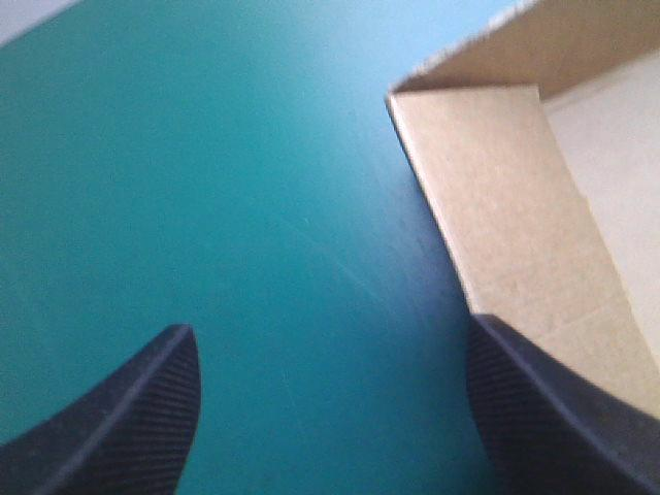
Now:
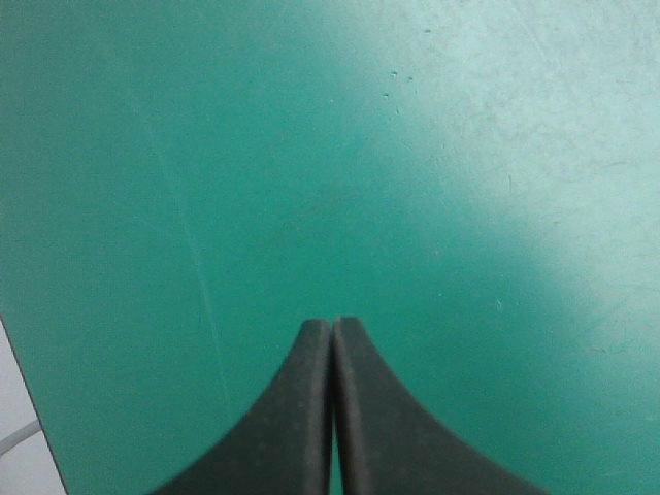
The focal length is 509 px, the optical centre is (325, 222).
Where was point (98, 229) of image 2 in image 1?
out of view
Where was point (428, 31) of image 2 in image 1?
out of view
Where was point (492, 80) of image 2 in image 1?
out of view
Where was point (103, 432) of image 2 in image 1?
out of view
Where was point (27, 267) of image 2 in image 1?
out of view
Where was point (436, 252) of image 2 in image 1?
out of view
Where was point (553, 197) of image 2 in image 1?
out of view
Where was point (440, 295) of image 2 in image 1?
out of view
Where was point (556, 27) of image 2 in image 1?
out of view
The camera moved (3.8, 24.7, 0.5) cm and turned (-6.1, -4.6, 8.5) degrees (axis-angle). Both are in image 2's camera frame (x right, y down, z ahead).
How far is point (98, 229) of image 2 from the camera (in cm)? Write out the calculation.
In image 1: out of view, so can't triangulate
Depth: about 38.2 cm
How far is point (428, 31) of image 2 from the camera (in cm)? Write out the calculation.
In image 1: out of view, so can't triangulate
Depth: about 29.5 cm
